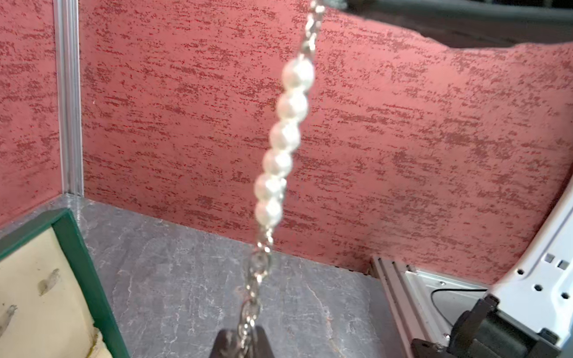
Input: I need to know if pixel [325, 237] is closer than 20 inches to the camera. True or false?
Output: false
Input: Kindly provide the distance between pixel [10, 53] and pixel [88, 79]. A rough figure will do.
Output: 6 inches
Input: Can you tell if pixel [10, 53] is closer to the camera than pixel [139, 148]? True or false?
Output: true
